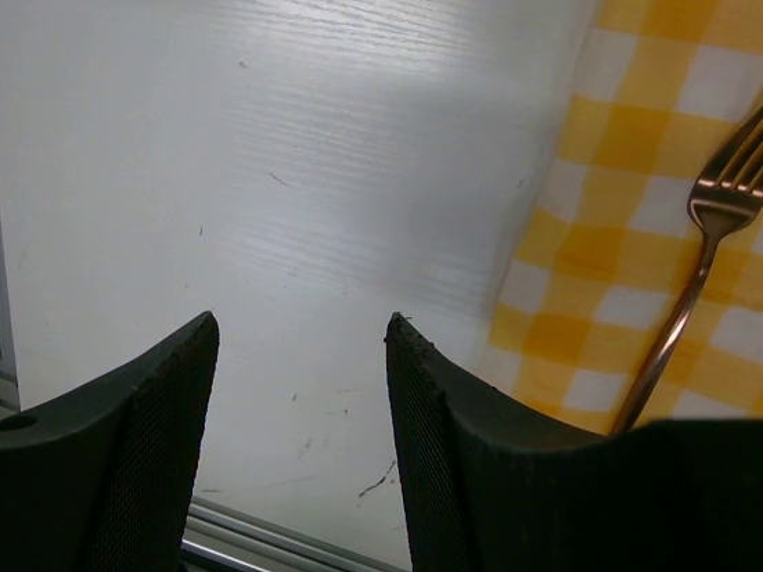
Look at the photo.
To be in line with the cloth at 669,71, the fingertips should slide 13.9 cm to the right.
Straight-line range from the fingertips to the fork at 724,205: 19.4 cm.
From where the picture was taken, the cloth at 669,71 is about 20.6 cm away.
